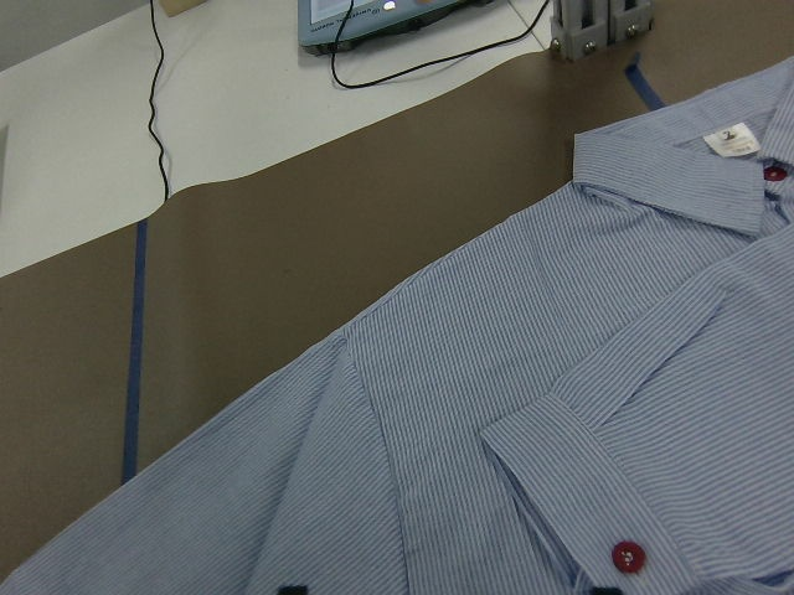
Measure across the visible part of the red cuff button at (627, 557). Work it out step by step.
Actual size ≈ 1.3 cm
Endpoints: (613, 557), (644, 557)
Size in pixels = 644 - 613 = 31 px
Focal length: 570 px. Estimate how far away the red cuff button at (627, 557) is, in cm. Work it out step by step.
Depth = focal length * actual size / size in pixels = 570 * 1.3 / 31 = 23.9 cm
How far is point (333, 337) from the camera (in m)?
0.36
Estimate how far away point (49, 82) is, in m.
0.94
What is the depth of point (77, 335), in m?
0.43
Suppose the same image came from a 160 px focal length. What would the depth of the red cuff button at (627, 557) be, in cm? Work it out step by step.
Depth = focal length * actual size / size in pixels = 160 * 1.3 / 31 = 6.7 cm
